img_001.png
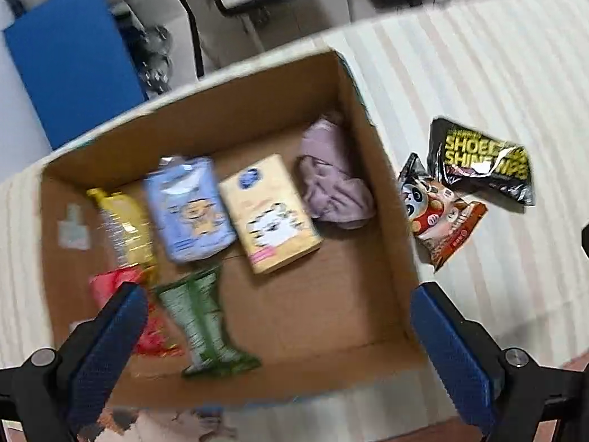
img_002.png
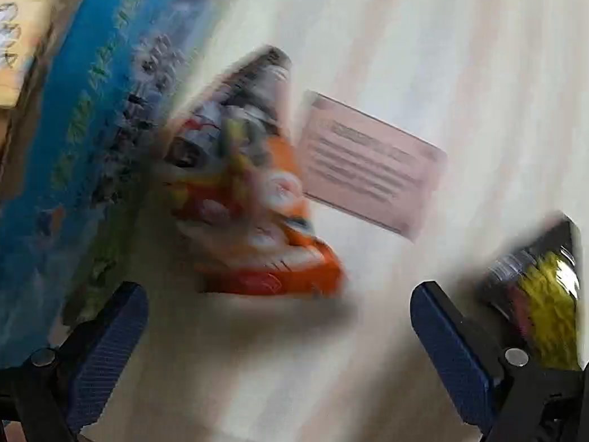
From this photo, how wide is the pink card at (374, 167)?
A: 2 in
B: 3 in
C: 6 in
A: 2 in
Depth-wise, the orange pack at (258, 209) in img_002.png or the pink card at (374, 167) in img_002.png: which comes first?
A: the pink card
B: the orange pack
B: the orange pack
